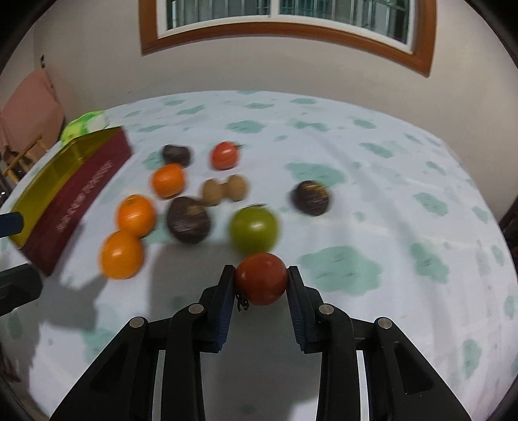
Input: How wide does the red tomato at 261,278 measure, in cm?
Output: I'd say 2.8 cm.
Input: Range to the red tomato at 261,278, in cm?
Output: 10.4 cm.
